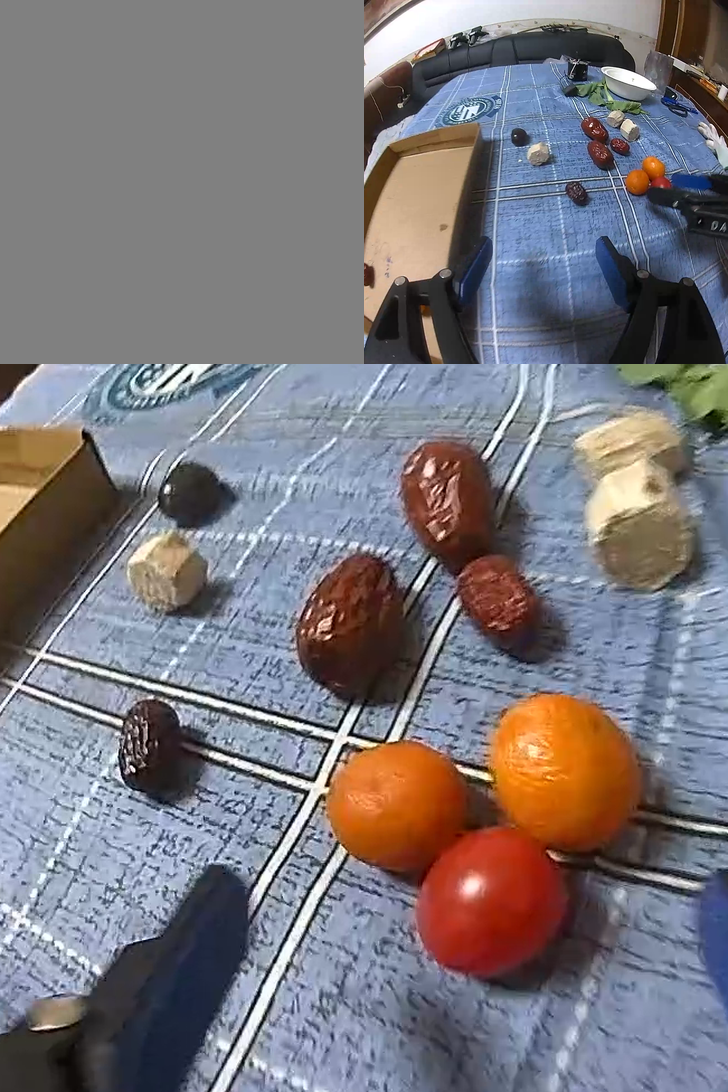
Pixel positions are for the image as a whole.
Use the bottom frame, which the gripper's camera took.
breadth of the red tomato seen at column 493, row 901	28 mm
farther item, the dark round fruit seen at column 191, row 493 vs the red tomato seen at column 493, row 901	the dark round fruit
